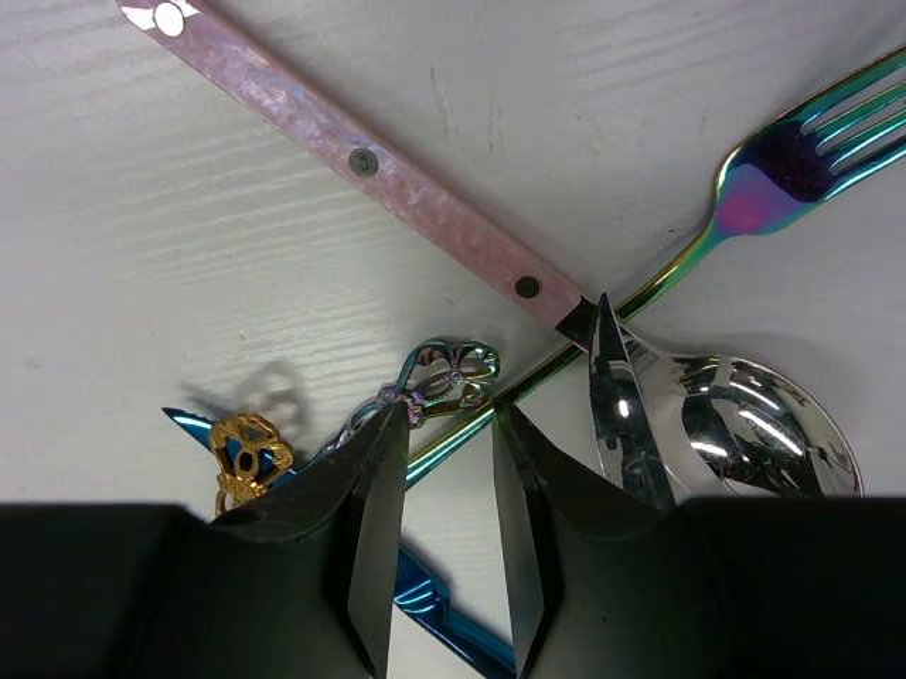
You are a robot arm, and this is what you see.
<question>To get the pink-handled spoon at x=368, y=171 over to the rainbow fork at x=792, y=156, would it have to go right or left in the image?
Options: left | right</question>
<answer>right</answer>
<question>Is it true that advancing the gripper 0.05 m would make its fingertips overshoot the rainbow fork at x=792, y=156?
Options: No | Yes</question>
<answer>Yes</answer>
